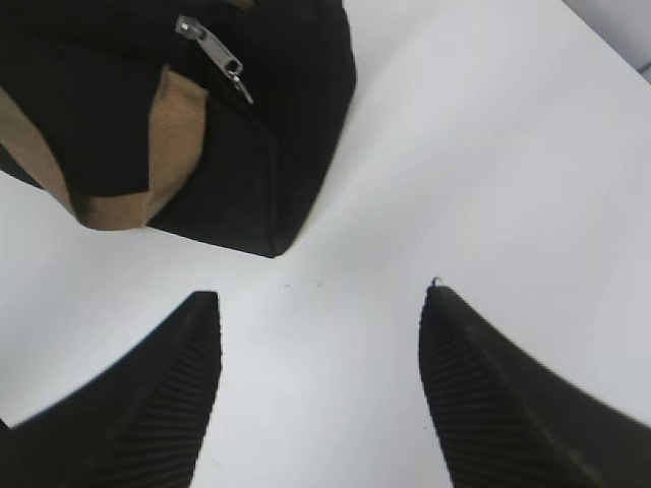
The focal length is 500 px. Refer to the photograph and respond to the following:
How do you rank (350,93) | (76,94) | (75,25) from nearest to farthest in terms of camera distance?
(75,25)
(76,94)
(350,93)

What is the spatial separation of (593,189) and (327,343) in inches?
9.76

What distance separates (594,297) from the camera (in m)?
0.399

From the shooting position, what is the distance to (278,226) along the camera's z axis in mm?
319

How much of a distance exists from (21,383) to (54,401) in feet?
0.093

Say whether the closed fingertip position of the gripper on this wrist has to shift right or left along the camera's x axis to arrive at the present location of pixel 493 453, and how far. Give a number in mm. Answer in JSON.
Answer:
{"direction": "right", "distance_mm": 27}

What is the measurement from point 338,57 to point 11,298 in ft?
1.014

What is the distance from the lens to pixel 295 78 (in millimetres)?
288

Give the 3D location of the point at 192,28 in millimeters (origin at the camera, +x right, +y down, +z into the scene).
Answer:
(-60, -87, 223)

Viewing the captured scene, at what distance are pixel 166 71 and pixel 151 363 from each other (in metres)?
0.175

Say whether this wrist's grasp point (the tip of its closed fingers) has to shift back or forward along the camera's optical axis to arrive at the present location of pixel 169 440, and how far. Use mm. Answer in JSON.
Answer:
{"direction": "back", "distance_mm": 38}

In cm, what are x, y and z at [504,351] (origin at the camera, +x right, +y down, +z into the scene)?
(3.1, 2.2, 8.9)

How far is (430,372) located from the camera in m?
0.112

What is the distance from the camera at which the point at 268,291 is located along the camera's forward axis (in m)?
0.393

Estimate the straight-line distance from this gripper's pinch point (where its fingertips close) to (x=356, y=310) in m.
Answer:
0.277

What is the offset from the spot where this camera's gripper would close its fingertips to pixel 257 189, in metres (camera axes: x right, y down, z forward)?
(-0.037, -0.045, 0.149)

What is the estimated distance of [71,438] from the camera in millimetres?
64

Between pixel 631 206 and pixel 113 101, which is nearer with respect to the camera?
pixel 113 101

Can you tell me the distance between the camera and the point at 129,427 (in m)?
0.067

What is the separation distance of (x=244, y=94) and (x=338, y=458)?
0.282m

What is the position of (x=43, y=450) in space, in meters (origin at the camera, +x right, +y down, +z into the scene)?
(-0.035, 0.027, 0.061)

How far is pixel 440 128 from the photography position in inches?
16.14

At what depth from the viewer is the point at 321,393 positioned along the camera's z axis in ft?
1.268

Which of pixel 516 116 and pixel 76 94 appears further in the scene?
pixel 516 116

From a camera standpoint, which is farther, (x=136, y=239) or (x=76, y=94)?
(x=136, y=239)

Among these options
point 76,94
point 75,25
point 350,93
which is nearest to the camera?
point 75,25

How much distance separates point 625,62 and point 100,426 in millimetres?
476
